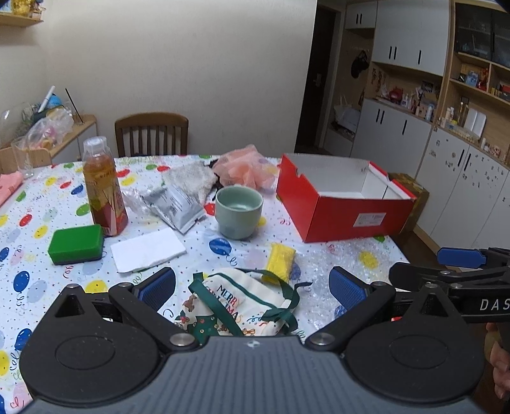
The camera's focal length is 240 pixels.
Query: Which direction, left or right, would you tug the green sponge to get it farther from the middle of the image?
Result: Left.
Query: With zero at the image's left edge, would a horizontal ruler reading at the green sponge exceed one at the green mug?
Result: No.
